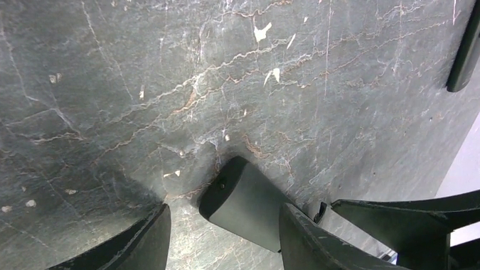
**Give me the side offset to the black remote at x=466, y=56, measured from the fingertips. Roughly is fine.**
255 mm to the right or so.

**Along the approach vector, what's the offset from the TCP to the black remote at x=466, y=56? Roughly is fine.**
About 214 mm.

